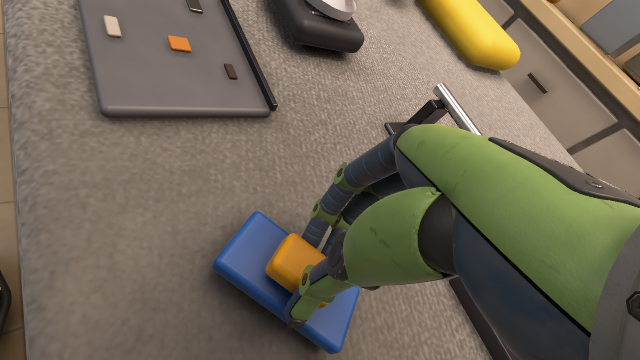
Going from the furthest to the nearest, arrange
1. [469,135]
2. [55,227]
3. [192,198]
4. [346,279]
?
[192,198] > [55,227] > [346,279] > [469,135]

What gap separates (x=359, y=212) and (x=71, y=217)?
0.176m

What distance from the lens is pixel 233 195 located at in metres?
0.231

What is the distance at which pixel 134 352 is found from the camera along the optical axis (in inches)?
6.09

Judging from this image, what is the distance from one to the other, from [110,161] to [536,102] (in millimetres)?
1685

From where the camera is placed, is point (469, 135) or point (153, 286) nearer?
point (469, 135)

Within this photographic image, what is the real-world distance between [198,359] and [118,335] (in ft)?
0.147

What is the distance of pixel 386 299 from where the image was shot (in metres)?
0.251

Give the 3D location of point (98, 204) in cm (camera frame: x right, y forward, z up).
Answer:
(-14.0, 18.2, -1.6)

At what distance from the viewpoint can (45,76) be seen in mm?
208

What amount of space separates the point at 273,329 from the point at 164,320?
0.222 feet

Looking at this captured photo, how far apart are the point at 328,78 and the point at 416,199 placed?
13.47 inches

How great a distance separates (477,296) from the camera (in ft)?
0.203

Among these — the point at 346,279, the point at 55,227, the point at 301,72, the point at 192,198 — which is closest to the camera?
the point at 346,279

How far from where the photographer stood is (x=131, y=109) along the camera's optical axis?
215 mm

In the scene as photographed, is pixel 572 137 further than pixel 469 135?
Yes

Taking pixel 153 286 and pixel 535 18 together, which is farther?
pixel 535 18

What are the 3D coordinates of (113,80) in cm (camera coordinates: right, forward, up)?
(-15.7, 21.9, 7.6)

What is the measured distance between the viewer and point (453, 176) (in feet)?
0.258

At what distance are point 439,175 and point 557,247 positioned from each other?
0.121 ft

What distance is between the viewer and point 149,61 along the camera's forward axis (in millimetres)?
245

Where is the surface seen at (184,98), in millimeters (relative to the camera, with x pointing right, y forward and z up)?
(-114, 242, 69)

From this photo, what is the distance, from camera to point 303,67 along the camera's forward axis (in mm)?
376
